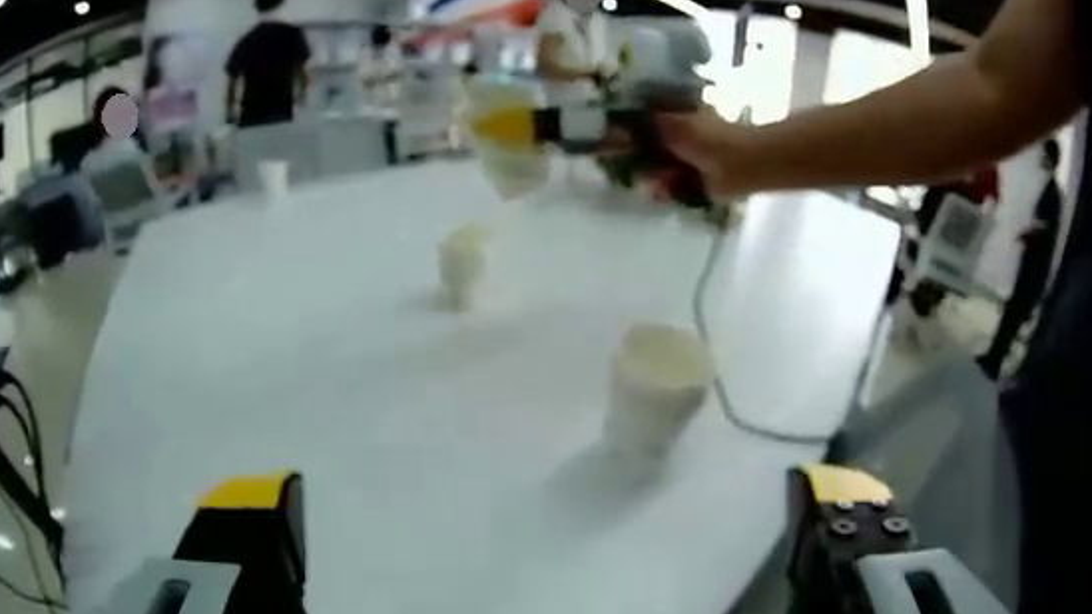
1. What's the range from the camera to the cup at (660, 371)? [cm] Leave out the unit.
26.8
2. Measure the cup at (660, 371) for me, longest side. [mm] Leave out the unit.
98
